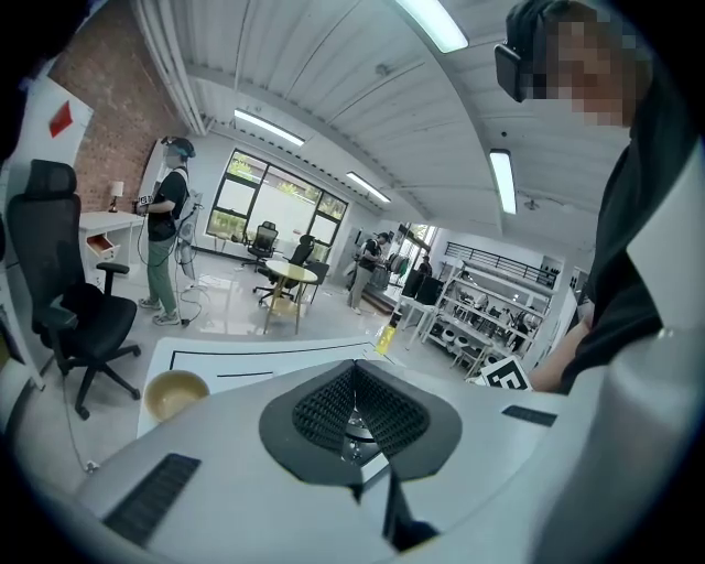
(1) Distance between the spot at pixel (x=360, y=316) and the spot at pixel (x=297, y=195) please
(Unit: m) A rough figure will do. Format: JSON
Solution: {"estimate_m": 3.8}
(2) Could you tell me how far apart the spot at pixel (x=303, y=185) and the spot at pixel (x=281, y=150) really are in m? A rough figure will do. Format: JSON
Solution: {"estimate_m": 1.2}
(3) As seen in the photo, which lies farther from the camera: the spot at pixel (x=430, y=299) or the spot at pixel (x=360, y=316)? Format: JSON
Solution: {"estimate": "spot at pixel (x=360, y=316)"}
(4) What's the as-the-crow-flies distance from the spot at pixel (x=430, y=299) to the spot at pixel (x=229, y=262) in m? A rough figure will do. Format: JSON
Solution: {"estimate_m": 4.4}
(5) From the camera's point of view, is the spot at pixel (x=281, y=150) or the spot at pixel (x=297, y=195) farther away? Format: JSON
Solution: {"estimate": "spot at pixel (x=297, y=195)"}
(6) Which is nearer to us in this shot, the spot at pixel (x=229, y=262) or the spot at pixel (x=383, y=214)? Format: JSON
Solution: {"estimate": "spot at pixel (x=229, y=262)"}
